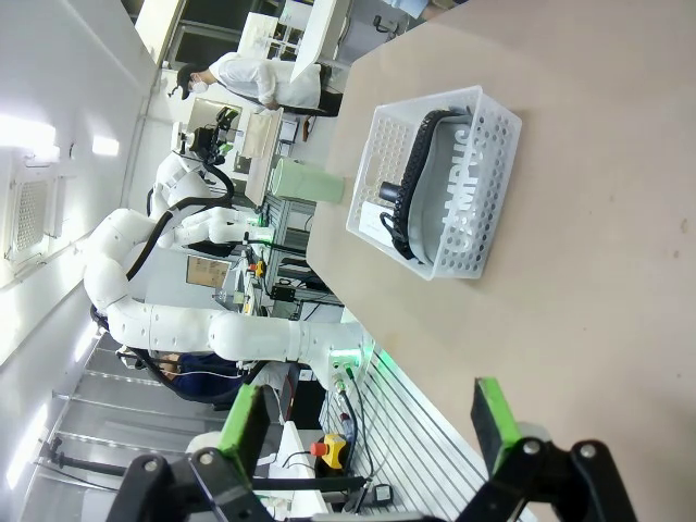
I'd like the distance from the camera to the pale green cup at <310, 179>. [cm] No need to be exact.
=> Roughly 91 centimetres.
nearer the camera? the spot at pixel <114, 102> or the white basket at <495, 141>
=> The white basket at <495, 141>.
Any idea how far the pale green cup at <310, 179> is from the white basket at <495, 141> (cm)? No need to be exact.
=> Roughly 58 centimetres.
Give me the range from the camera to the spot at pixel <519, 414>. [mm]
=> Roughly 347 millimetres.
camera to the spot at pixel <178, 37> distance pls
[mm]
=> Roughly 4002 millimetres.
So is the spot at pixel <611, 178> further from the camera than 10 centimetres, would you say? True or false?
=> True.
